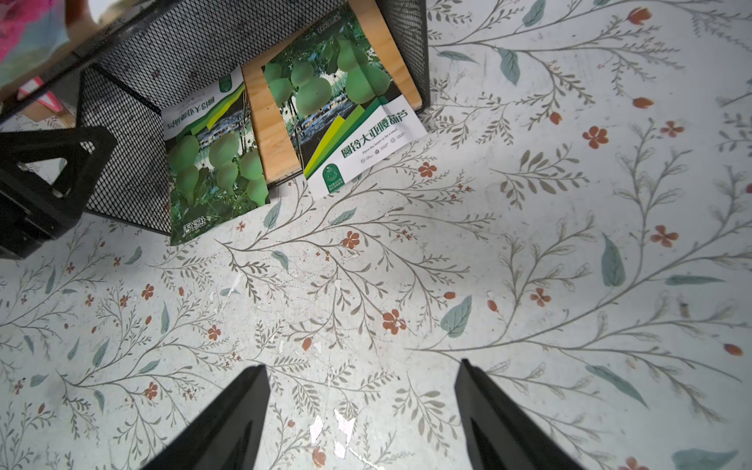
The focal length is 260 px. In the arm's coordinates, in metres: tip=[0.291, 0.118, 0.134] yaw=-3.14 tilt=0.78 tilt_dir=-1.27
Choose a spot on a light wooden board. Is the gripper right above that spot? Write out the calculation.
Light wooden board: at (280, 162)
Spot straight below the gripper: (408, 342)
Error right in the image ≈ -0.123 m
Error up in the image ≈ 0.158 m
Image right, in the arm's axes = (cos(yaw), sin(yaw)) = (cos(-3.14), sin(-3.14)) = (-1.000, -0.002)
Image up, in the arm's axes = (-sin(yaw), cos(yaw)) = (0.002, -1.000)
Move = error right × image right + error up × image up = -0.123 × (-1.000, -0.002) + 0.158 × (0.002, -1.000) = (0.123, -0.158) m
New position = tip + move = (0.291, 0.118) + (0.123, -0.158) = (0.414, -0.040) m
Length of the move = √(0.123² + (-0.158)²) = 0.200 m
Lined up (within 0.02 m)? 0.200 ≥ 0.02, so no
